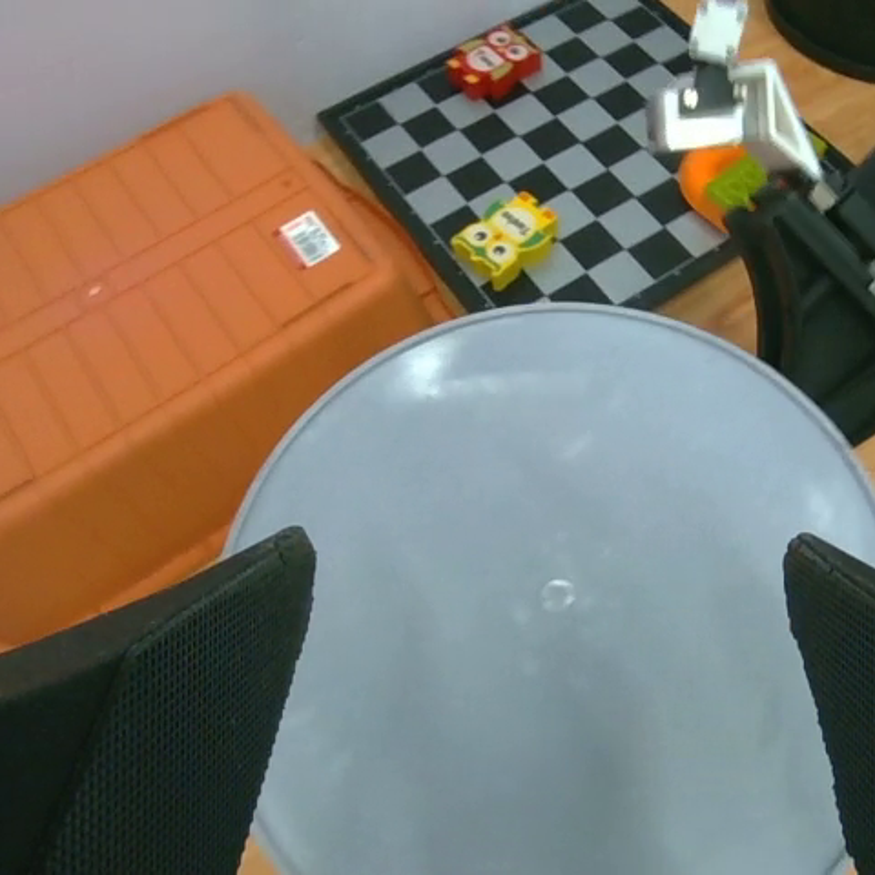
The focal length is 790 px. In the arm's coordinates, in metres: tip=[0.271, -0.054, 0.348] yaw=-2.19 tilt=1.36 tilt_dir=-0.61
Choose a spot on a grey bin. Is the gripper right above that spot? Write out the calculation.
Grey bin: at (555, 478)
Spot straight below the gripper: (564, 644)
Error right in the image ≈ -0.003 m
Error up in the image ≈ 0.047 m
Image right, in the arm's axes = (cos(yaw), sin(yaw)) = (cos(-2.19), sin(-2.19)) = (-0.580, -0.814)
Image up, in the arm's axes = (-sin(yaw), cos(yaw)) = (0.814, -0.580)
Move = error right · image right + error up · image up = -0.003 · (-0.580, -0.814) + 0.047 · (0.814, -0.580) = (0.040, -0.025) m
Goal = tip + move = (0.271, -0.054) + (0.040, -0.025) = (0.311, -0.079) m
Length of the move = √(0.040² + (-0.025)²) = 0.047 m
Lined up (within 0.02 m)? 0.047 ≥ 0.02, so no
